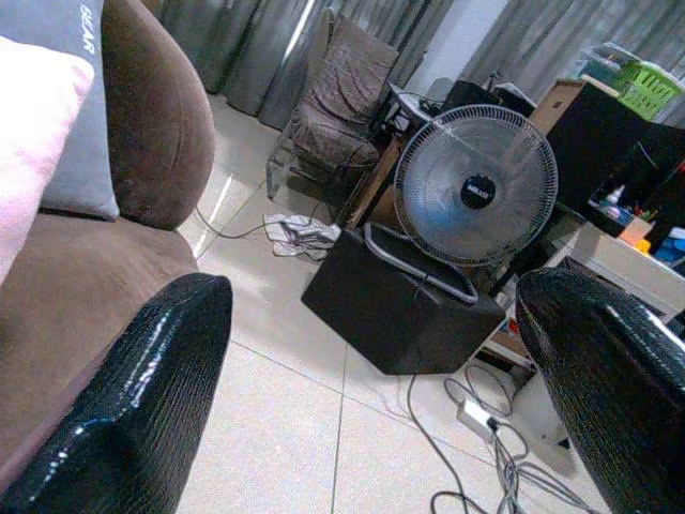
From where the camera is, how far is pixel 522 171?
48.41 inches

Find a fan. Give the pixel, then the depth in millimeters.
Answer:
(475, 187), 1230 millimeters

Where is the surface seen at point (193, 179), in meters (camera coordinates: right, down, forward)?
(-0.268, -0.128, 0.769)

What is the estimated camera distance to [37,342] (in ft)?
1.553

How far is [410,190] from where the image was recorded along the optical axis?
129.5cm

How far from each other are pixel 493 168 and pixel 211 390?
49.24 inches

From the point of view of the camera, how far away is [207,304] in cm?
8.6

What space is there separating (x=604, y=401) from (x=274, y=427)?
1053mm

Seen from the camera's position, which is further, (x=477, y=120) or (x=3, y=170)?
(x=477, y=120)

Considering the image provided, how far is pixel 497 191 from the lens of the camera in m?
1.246

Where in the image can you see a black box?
[392, 306]

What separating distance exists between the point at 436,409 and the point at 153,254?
1.018 metres

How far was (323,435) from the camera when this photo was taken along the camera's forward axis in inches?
42.40

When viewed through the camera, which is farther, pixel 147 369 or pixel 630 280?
pixel 630 280

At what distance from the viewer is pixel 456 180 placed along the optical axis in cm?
125.2

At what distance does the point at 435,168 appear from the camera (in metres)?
1.258

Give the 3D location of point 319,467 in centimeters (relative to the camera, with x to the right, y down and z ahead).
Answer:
(-5.7, 49.7, 99.6)

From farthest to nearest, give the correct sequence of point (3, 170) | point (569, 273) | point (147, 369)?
point (3, 170) → point (569, 273) → point (147, 369)
